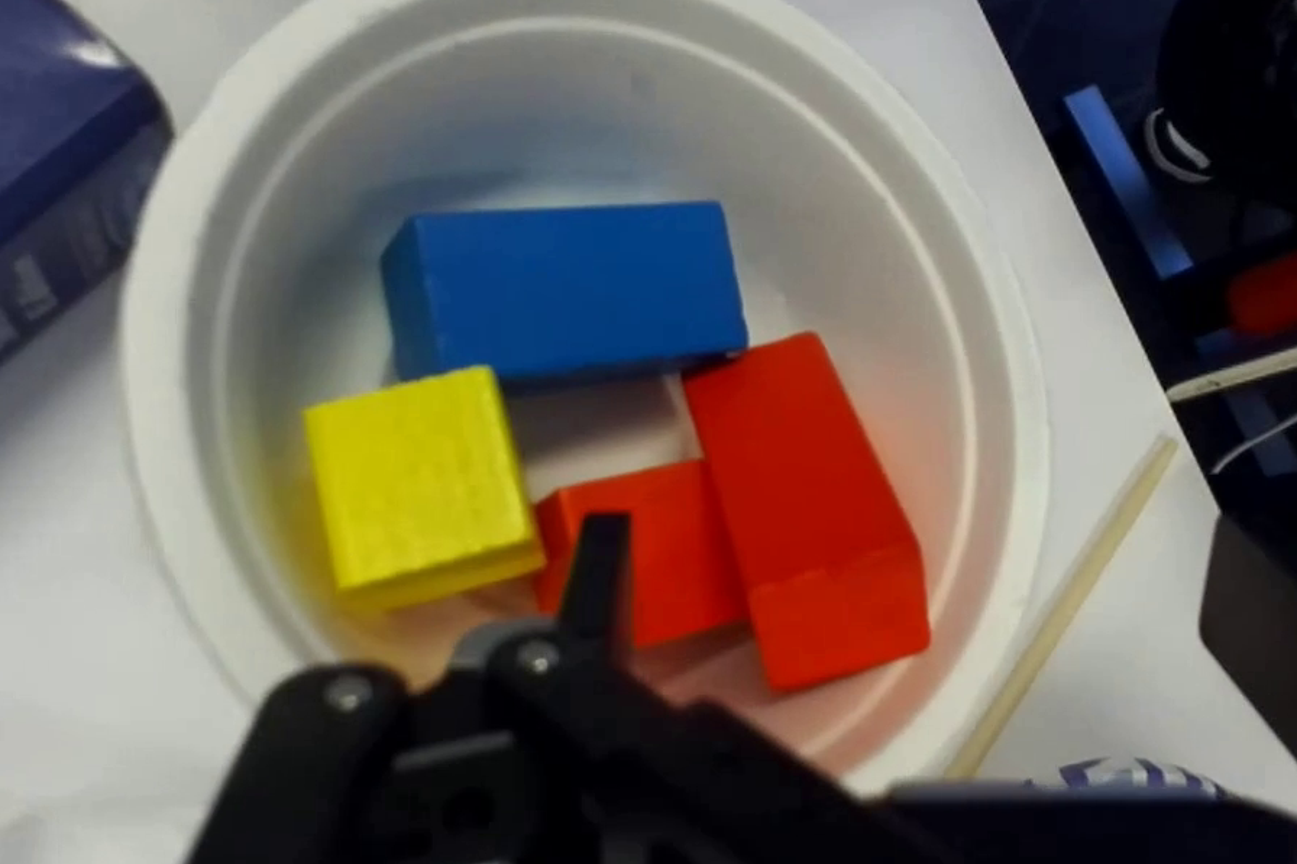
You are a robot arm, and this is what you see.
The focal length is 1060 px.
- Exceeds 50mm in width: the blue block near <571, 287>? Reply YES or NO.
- NO
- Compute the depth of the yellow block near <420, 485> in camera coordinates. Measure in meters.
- around 0.164m
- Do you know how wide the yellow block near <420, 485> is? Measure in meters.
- around 0.031m
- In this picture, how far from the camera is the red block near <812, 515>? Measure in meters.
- around 0.182m
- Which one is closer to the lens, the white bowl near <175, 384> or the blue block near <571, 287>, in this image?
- the white bowl
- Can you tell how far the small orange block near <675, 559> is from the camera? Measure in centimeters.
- around 18.4cm
